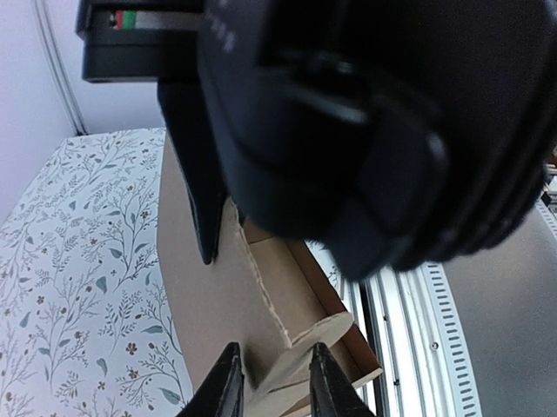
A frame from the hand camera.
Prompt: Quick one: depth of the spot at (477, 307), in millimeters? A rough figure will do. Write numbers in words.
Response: three hundred fifty-five millimetres

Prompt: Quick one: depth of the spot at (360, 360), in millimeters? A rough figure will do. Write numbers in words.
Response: two hundred seventy-eight millimetres

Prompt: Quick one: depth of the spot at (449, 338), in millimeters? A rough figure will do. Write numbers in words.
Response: three hundred twenty-eight millimetres

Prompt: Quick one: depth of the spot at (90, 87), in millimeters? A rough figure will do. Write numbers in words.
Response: six hundred seventy-five millimetres

